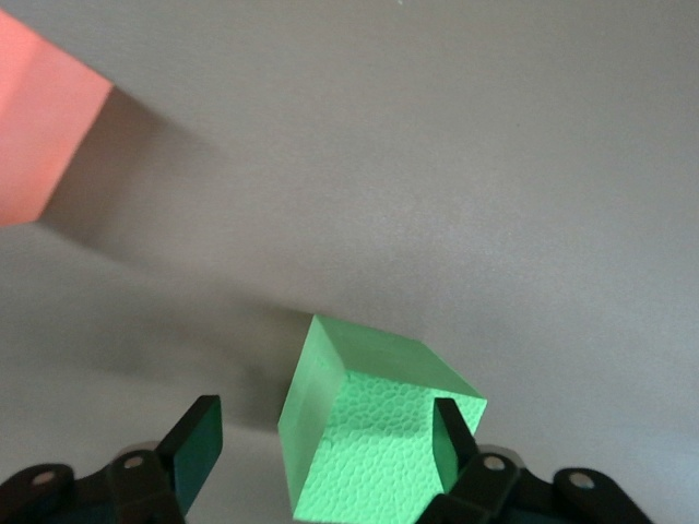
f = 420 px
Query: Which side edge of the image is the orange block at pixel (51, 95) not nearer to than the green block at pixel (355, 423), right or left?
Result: Right.
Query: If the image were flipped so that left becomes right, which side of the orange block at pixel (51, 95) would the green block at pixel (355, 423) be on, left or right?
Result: Left.
